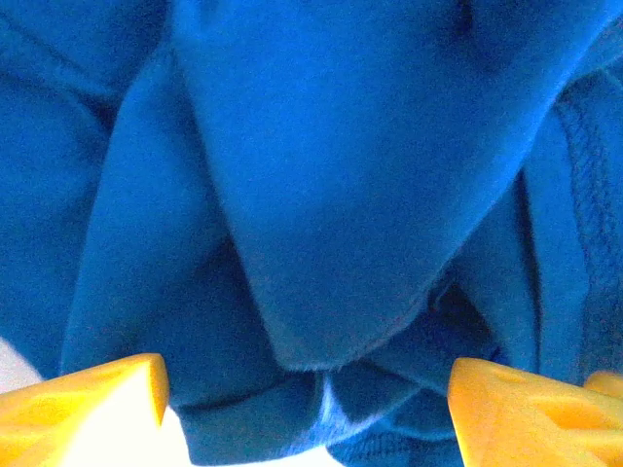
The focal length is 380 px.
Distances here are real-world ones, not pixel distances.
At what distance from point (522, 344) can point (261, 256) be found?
0.230 feet

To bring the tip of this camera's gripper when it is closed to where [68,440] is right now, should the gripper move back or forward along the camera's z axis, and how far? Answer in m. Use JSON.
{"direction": "back", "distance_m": 0.036}

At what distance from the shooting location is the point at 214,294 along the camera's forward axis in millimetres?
104

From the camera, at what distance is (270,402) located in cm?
10.1

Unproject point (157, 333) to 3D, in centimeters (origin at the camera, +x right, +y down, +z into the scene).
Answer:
(-3.9, 2.6, 10.1)

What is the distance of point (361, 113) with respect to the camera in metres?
0.095

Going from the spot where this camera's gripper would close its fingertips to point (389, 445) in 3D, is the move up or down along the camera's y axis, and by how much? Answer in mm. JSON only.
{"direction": "down", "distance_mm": 30}

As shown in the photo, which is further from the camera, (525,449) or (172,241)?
(172,241)

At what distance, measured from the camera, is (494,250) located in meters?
0.097

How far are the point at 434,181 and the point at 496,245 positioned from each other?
2.5 centimetres

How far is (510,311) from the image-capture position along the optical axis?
0.317 feet

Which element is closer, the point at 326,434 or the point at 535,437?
the point at 535,437

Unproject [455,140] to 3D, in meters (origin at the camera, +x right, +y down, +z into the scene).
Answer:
(0.035, -0.022, 0.088)

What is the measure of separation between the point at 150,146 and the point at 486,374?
94 millimetres

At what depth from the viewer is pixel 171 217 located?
0.096 metres

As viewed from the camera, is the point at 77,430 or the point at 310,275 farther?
the point at 310,275

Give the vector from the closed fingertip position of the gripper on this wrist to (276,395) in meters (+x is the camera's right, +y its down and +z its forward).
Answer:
(-0.008, 0.008, 0.008)

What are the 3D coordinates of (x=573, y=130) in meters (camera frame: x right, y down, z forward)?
(0.063, -0.025, 0.089)

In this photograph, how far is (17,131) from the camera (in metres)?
0.100

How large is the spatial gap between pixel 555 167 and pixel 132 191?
0.103m

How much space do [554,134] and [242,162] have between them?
0.246 ft

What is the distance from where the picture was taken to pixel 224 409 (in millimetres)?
102

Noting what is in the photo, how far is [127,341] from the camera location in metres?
0.099

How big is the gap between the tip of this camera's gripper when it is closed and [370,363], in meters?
0.020

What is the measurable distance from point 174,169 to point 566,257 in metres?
0.099
